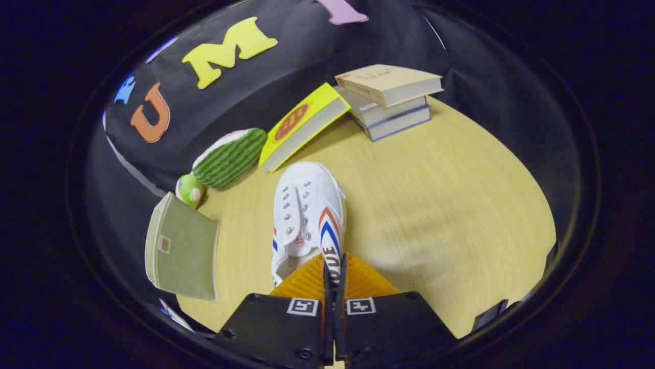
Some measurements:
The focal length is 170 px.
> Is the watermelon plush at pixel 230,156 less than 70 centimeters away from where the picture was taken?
yes
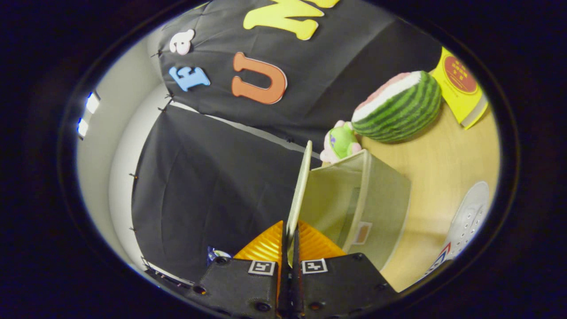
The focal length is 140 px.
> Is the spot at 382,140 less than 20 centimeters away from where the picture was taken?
no
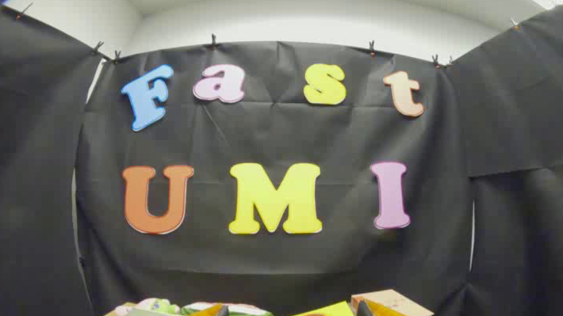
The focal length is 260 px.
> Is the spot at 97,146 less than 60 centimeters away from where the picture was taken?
no
